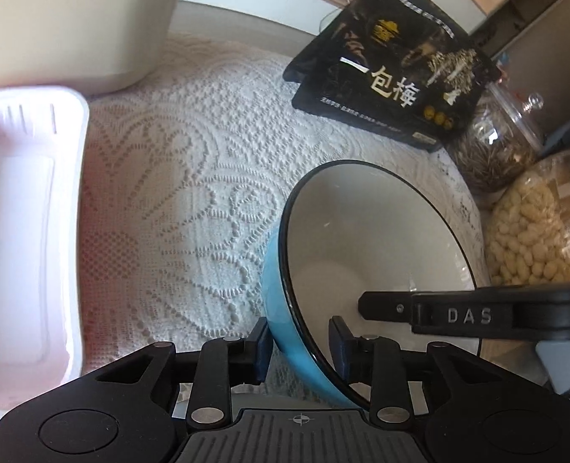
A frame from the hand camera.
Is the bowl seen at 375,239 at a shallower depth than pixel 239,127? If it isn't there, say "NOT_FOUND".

Yep.

